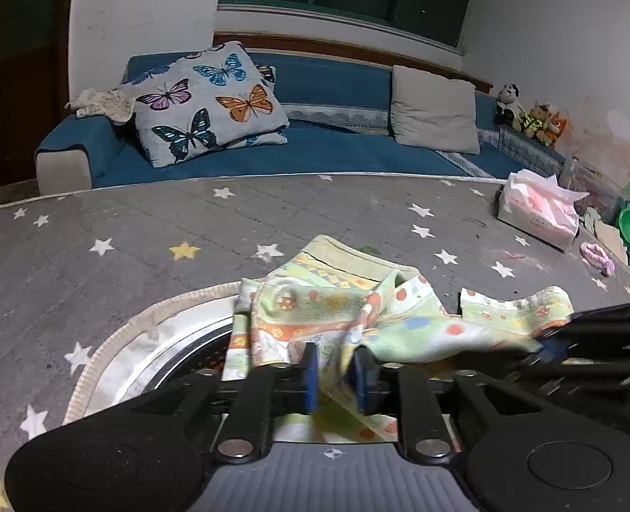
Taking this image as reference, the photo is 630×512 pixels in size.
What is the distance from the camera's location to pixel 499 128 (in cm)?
197.5

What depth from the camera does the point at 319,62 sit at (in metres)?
1.529

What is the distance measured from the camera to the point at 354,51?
190.5 centimetres

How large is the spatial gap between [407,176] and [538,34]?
2335 millimetres

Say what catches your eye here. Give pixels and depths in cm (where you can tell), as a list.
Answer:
- garment [332, 314]
- round metal basin [150, 350]: 20.1 cm
- blue sofa [332, 150]: 143.0 cm
- desk [150, 231]: 29.5 cm

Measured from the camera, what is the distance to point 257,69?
4.311 ft

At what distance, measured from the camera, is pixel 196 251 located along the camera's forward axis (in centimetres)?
28.4

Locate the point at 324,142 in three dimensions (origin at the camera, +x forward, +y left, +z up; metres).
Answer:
(1.487, -0.037, 0.520)

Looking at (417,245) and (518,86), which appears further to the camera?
(518,86)

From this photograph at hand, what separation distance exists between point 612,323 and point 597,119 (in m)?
2.161

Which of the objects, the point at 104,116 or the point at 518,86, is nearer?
the point at 104,116

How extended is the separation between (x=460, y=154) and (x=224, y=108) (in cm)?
131.2

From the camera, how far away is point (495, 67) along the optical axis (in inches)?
81.85

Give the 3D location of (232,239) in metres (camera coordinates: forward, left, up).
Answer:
(0.303, 0.075, 0.016)

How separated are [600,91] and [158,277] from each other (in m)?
2.355

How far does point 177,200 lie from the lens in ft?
1.119

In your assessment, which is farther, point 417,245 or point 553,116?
point 553,116

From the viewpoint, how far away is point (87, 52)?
1.176 m
